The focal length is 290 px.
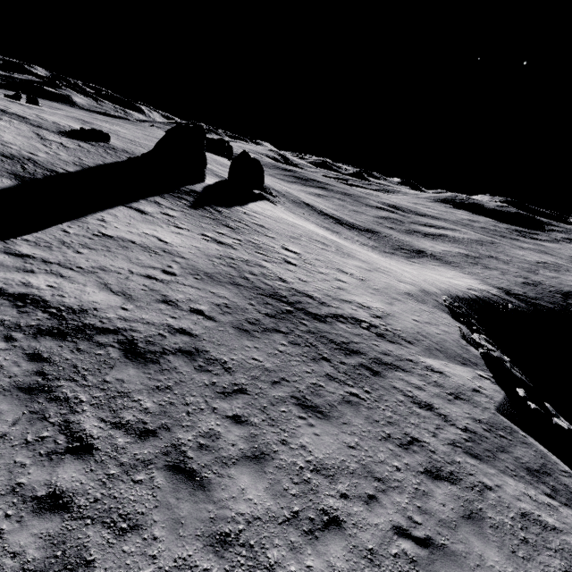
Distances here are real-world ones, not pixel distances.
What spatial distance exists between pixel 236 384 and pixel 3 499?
5394mm

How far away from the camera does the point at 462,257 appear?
254 ft

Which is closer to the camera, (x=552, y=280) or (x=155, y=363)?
(x=155, y=363)

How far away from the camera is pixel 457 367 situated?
48.4ft

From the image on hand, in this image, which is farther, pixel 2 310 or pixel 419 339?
pixel 419 339

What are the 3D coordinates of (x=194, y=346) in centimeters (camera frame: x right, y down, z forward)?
(-325, 214, 1014)

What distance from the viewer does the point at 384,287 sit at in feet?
74.4

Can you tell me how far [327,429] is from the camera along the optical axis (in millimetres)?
8719

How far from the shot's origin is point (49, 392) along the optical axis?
7.13 m

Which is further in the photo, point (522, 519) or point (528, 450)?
point (528, 450)

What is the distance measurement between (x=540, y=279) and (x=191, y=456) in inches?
3646

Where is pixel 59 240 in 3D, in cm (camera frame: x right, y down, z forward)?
(-1090, -217, 1376)

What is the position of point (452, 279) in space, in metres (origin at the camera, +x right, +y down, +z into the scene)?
(31.69, -1.27, 54.38)

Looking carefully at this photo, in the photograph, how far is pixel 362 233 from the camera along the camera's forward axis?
73375 millimetres

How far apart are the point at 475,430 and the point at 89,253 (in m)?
17.9

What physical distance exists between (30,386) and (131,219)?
45.9 feet

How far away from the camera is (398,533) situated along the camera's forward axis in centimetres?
671

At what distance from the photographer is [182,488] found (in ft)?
20.4

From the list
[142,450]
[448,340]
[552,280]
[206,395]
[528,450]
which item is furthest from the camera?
[552,280]

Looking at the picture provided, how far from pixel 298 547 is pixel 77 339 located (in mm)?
8220

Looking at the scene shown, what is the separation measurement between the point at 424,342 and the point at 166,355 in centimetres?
1330

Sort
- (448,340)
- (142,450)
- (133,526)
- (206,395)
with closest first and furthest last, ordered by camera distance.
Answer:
(133,526)
(142,450)
(206,395)
(448,340)

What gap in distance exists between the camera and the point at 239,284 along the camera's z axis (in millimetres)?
15172
